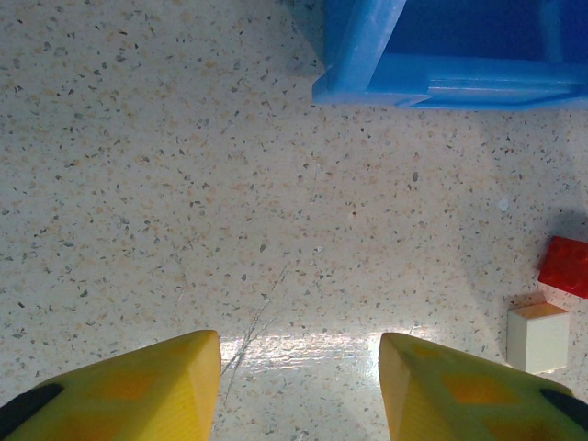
Should someone behind the camera, looking the same way, grab the red lego at (564,271) with their left or right hand if they want to reach across their body?
Answer:
Left
Which side of the red lego at (564,271) do I put my fingers on to slide it closer to the gripper, right or left, in the camera view?
Answer:
Right
